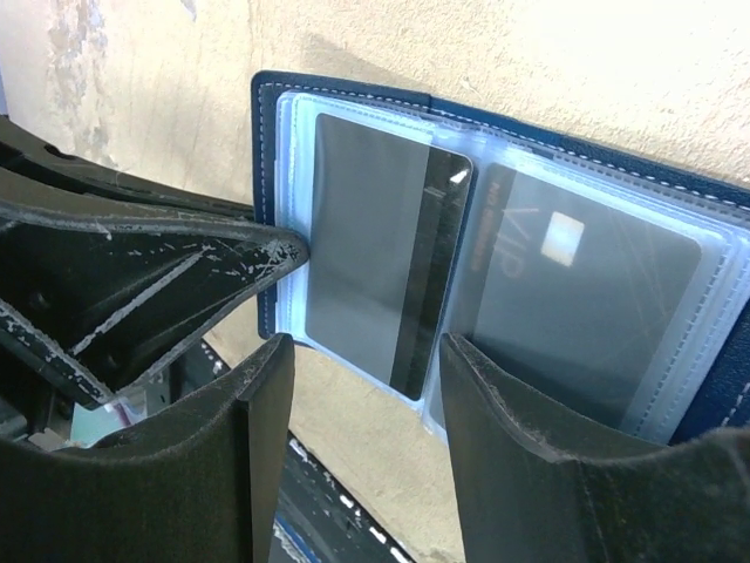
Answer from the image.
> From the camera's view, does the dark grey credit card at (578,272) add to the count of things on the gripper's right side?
Yes.
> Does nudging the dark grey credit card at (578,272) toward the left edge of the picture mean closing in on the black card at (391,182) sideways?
Yes.
